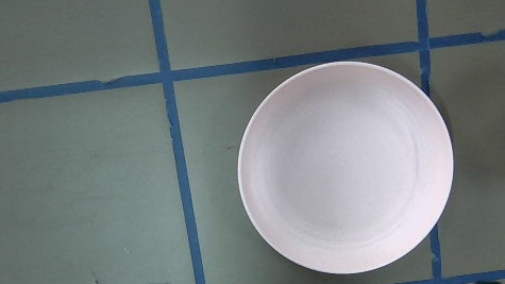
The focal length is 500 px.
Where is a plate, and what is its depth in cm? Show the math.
Location: (346, 166)
Edges: (238, 168), (453, 168)
Size in the image = 453 - 238 = 215 px
Actual size ≈ 19.8 cm
Depth = focal length × actual size / size in the image = 500 × 19.8 / 215 = 46.0 cm
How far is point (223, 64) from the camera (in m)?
0.46
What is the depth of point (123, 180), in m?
0.48
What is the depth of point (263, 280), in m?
0.50
